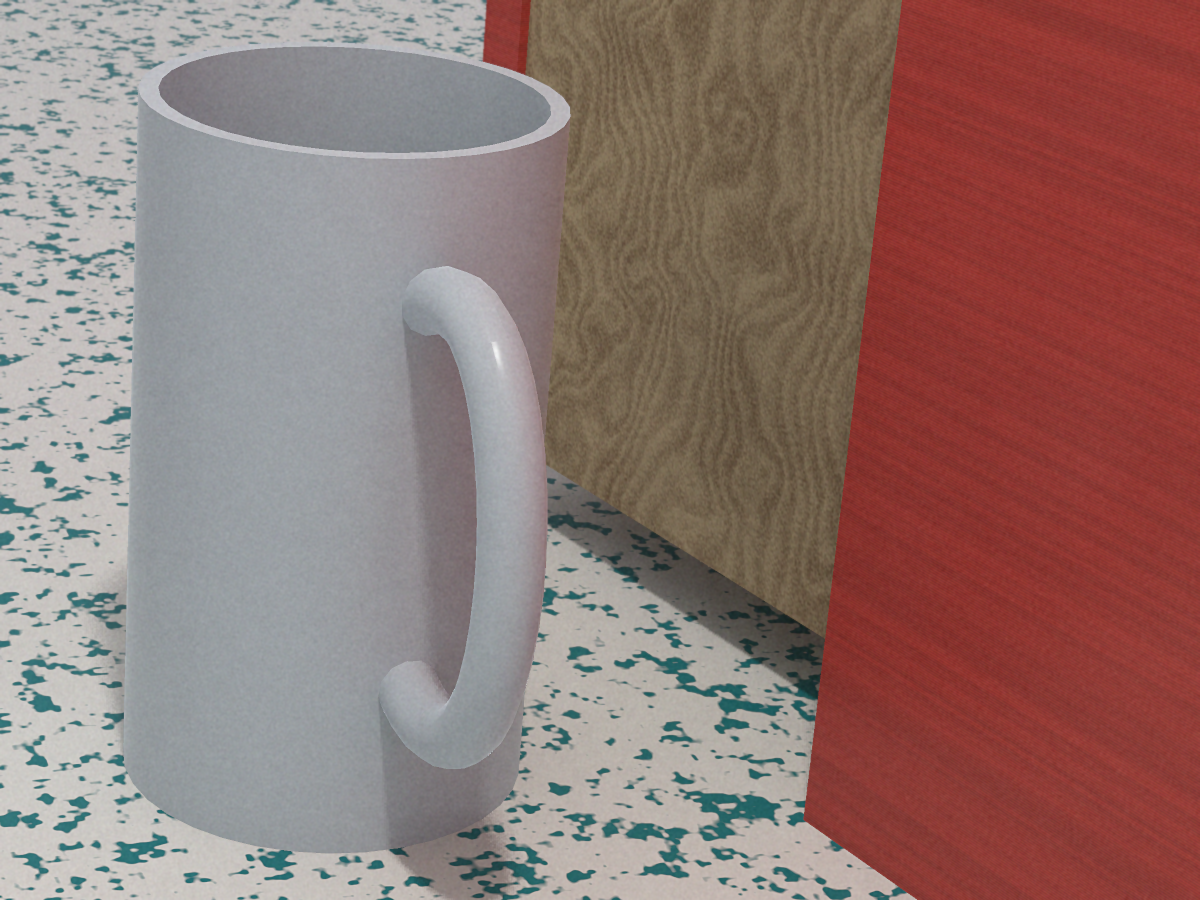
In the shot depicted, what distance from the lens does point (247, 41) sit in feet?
3.05

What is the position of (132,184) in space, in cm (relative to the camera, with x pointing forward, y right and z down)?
(78.0, -12.4, -7.0)

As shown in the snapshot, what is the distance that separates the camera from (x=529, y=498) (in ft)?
1.35

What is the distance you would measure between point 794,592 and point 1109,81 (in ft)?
0.47

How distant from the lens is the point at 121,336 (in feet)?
2.21

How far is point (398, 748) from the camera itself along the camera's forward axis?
45.9cm

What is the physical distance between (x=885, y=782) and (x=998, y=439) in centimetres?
6.5

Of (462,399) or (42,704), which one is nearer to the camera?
(462,399)

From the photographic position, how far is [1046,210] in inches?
16.40

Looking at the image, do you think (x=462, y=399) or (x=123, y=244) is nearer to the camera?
(x=462, y=399)

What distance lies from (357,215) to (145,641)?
85mm

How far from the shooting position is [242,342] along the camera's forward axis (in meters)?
0.43

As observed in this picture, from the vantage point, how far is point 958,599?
44.5 centimetres

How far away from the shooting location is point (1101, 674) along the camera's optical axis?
0.42m

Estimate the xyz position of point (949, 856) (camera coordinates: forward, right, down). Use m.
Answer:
(0.456, 0.054, 0.063)

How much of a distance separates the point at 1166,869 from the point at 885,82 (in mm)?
138

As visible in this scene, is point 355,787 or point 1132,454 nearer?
point 1132,454

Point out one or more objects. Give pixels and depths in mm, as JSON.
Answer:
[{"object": "mug", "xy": [338, 438], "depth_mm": 437}]
